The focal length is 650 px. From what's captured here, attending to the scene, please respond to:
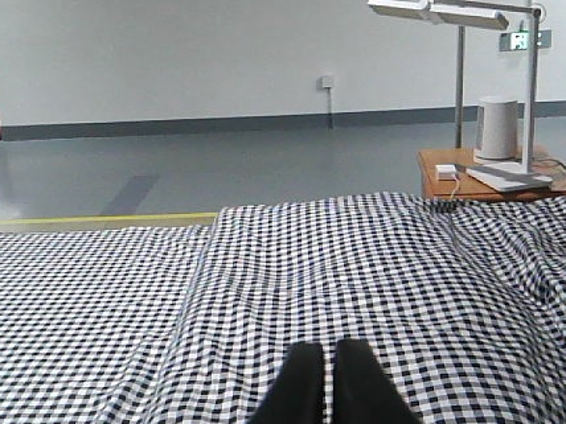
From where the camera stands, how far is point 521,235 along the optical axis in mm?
1223

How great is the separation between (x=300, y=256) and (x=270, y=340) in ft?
0.997

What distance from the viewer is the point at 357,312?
940 mm

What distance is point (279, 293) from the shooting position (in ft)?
3.476

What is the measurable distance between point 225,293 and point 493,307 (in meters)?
0.419

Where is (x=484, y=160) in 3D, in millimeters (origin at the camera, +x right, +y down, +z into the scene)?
(580, -148, 1861)

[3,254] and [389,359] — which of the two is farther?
[3,254]

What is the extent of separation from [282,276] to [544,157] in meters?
1.059

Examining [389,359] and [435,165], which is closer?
[389,359]

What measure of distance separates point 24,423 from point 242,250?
1.633 ft

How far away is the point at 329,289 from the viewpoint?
1033 millimetres

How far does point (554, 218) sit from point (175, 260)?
79.0 centimetres

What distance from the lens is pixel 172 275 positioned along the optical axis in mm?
1304

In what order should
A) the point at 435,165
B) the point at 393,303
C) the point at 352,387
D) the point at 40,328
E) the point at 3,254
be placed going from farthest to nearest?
the point at 435,165
the point at 3,254
the point at 40,328
the point at 393,303
the point at 352,387

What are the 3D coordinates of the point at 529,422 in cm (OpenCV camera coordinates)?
(25.8, 22.1, 67.2)

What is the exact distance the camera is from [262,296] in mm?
1056

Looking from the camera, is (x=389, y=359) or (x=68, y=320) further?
(x=68, y=320)

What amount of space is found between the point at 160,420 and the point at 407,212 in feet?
2.291

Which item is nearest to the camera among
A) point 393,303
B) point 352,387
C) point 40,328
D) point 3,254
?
point 352,387

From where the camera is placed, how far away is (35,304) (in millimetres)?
1232

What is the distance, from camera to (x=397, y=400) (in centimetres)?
9.1

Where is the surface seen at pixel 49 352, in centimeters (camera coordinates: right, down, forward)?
(-36.8, 22.3, 106.5)

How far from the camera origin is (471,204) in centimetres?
148.6
